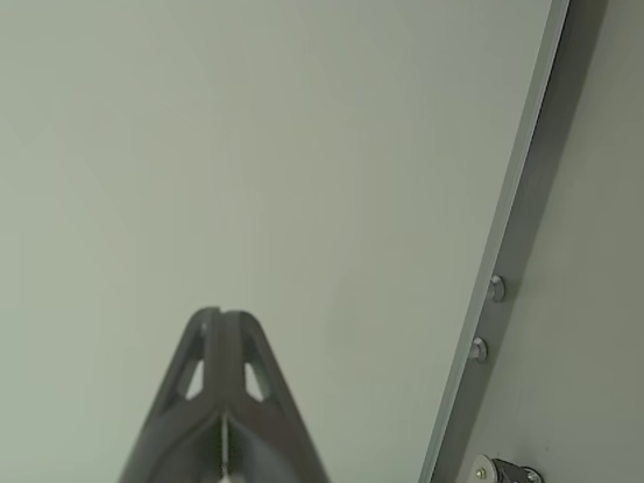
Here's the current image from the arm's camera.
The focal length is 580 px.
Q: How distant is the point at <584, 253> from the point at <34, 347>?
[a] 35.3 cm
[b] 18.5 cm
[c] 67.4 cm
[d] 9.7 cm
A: c
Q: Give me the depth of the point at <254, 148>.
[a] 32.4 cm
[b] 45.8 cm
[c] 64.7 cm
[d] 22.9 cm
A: c
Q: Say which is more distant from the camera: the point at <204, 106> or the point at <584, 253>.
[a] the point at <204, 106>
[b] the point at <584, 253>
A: b
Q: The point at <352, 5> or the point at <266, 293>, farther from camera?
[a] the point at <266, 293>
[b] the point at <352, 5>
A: a
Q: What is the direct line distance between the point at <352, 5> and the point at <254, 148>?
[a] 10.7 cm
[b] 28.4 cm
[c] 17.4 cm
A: c
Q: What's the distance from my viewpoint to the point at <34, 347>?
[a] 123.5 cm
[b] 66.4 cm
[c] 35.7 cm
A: b
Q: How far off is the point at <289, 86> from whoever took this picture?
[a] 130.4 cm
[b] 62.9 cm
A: b
